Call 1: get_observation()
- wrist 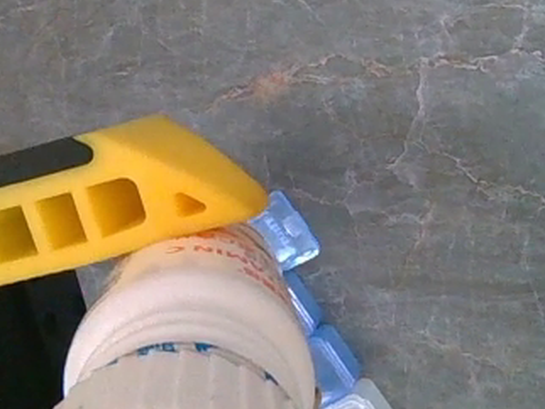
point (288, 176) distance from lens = 0.29 m
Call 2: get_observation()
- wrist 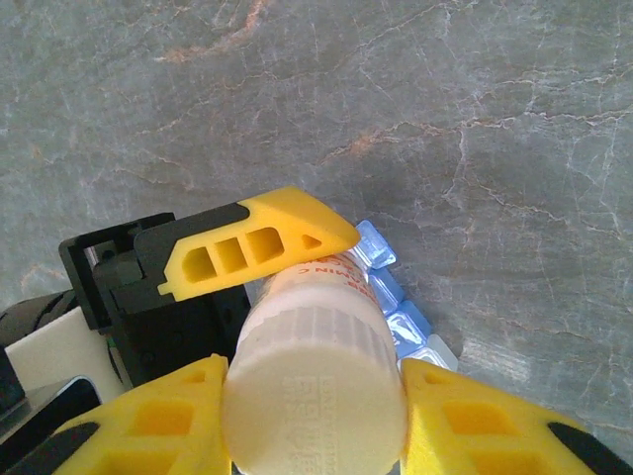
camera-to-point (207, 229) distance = 0.12 m
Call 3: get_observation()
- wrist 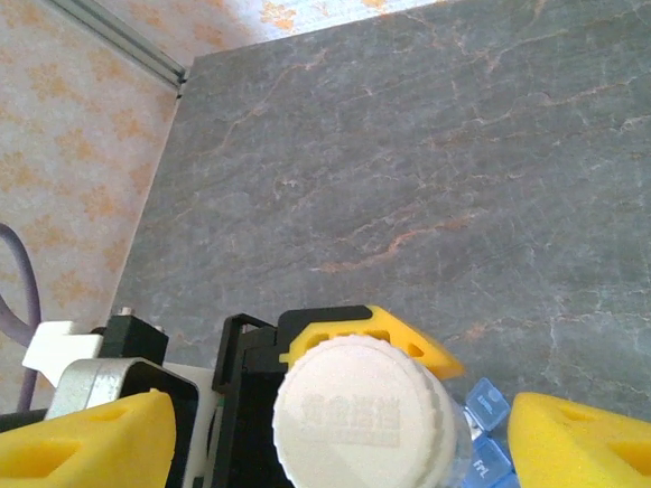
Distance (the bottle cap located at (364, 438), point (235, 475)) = 0.08 m
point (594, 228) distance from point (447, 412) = 0.29 m
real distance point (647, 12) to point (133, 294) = 0.68 m
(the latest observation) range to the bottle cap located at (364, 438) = 0.10 m
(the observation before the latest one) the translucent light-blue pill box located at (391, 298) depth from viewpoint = 0.24 m
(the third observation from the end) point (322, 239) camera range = 0.29 m
